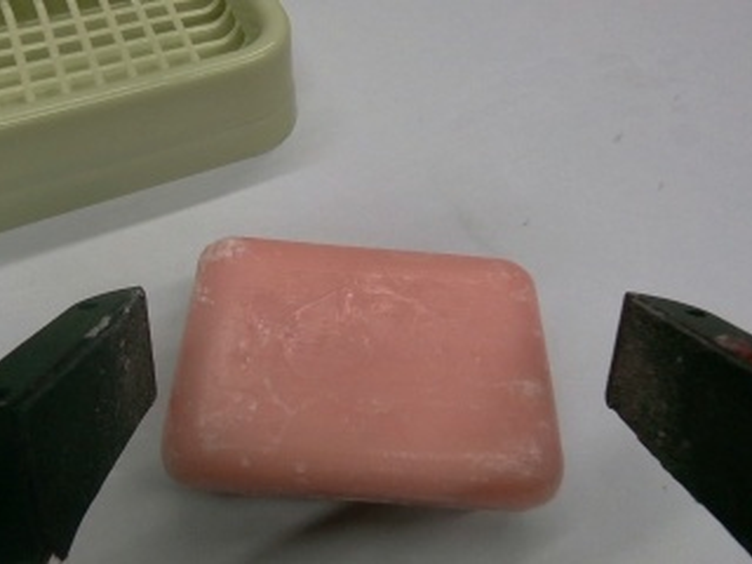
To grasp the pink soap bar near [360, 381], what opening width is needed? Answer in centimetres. 5.1 centimetres
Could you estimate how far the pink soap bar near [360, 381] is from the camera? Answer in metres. 0.099 metres
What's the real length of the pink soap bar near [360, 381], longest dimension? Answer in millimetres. 73 millimetres
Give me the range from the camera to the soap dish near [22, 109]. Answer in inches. 4.8 inches
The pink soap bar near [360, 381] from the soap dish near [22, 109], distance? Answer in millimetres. 103 millimetres
